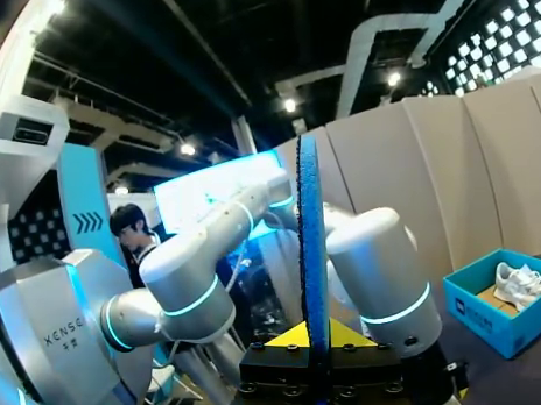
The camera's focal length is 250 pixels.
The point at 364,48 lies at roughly 4.0 metres from the camera.
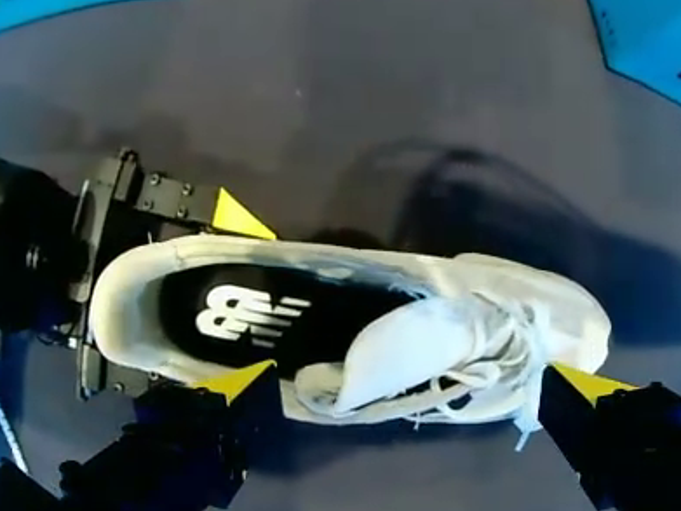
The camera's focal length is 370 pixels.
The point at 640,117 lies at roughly 0.3 metres from the camera.
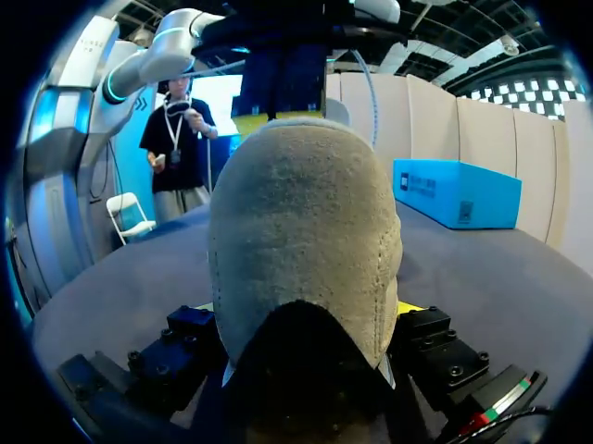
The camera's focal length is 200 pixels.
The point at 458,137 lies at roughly 1.6 metres from the camera.
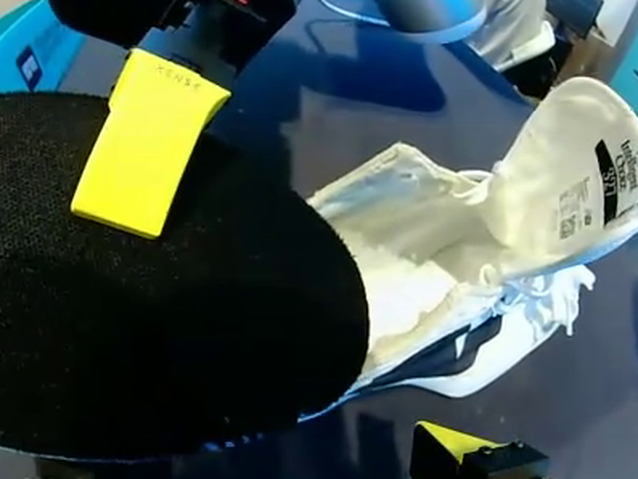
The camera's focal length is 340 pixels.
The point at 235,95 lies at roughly 0.3 metres from the camera.
